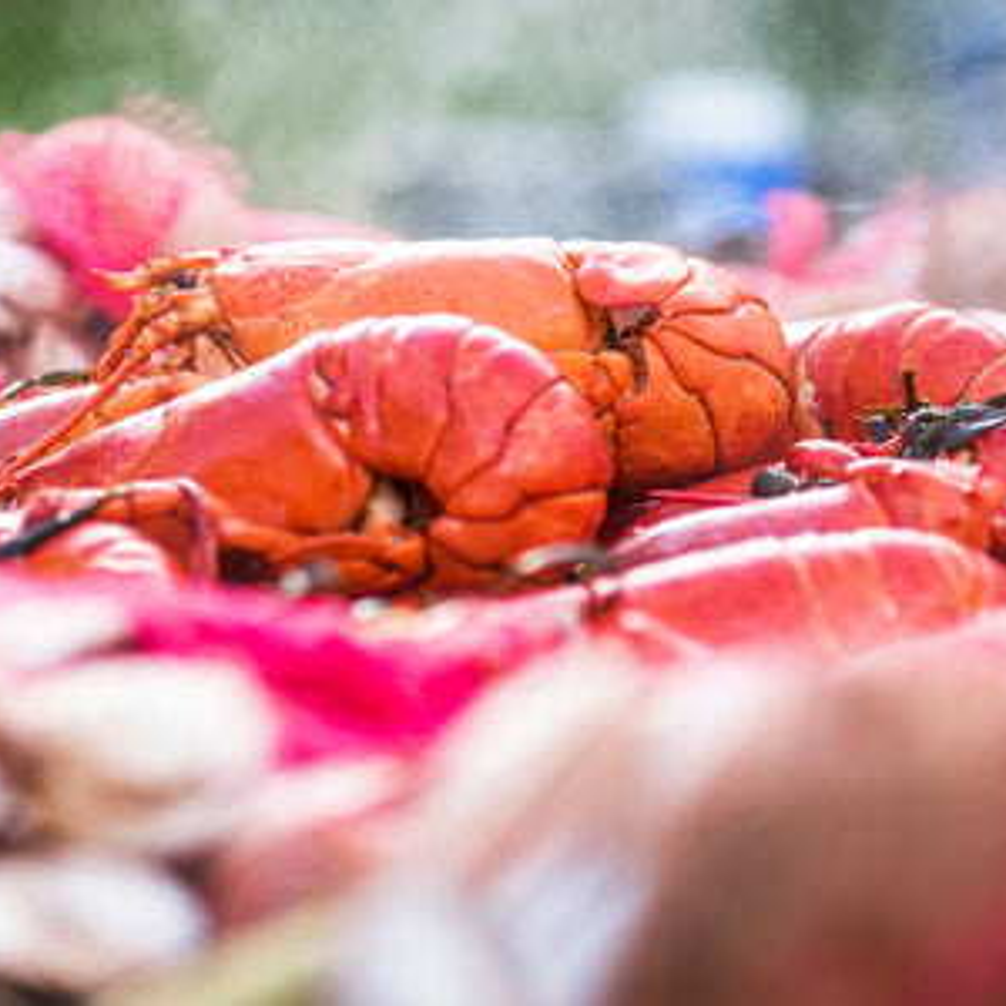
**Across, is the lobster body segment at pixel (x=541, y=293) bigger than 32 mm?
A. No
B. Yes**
B

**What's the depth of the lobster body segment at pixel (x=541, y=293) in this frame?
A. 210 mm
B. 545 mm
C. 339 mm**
B

